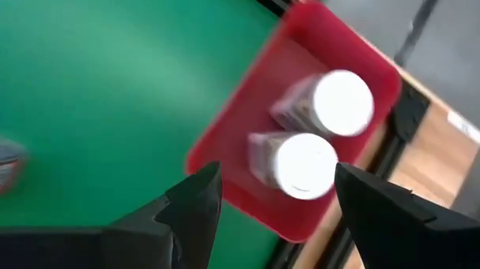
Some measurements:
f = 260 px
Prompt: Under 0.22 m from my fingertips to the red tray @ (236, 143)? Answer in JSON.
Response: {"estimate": true}

